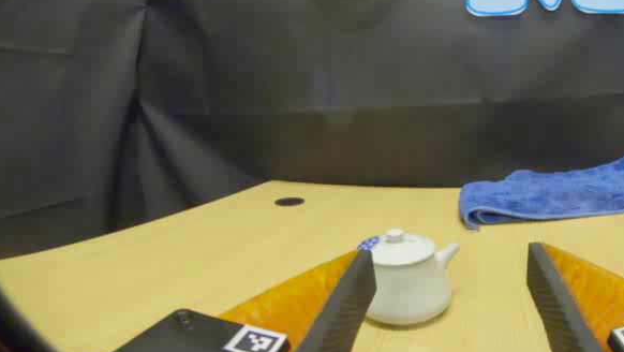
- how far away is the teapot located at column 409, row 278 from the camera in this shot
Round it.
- 10 inches
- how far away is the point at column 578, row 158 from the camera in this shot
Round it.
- 20 inches
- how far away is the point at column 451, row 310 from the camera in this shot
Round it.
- 11 inches
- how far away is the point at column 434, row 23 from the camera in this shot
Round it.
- 22 inches
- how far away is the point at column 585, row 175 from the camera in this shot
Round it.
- 18 inches
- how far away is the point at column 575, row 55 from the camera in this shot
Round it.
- 18 inches
